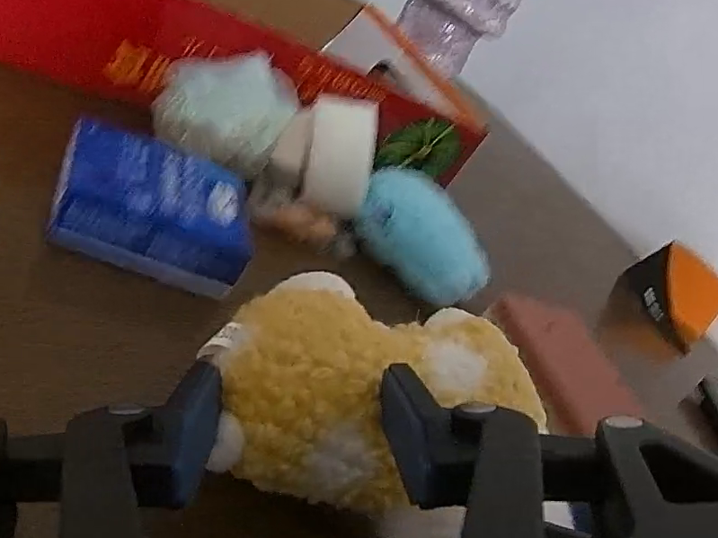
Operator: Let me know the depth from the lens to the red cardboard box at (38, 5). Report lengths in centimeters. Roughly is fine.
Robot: Roughly 29 centimeters
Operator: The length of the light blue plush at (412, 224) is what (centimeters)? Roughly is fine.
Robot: Roughly 8 centimeters
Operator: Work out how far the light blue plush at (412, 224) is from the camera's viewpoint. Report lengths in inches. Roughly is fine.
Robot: Roughly 13 inches
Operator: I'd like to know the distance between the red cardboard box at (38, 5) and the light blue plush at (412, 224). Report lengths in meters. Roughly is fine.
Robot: Roughly 0.22 meters
